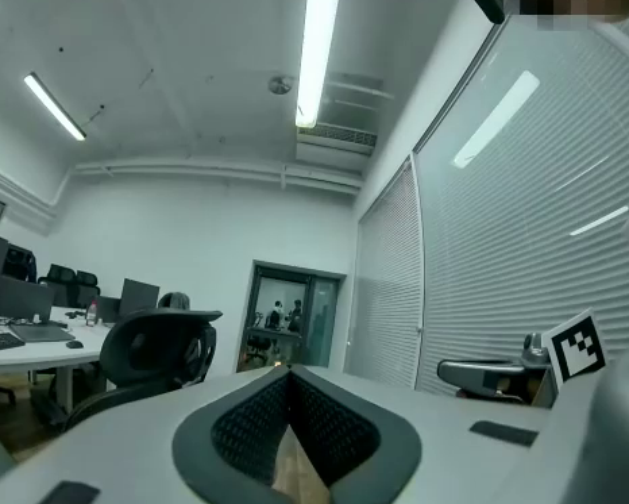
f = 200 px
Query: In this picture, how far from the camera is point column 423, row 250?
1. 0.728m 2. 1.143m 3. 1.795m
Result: 2
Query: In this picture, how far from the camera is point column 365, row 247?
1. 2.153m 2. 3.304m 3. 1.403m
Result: 1
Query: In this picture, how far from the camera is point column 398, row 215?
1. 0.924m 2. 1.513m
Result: 2
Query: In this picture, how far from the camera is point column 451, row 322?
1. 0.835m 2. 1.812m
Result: 1
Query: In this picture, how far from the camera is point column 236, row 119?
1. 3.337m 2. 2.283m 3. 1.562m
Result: 2
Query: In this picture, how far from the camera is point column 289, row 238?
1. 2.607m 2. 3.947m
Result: 1
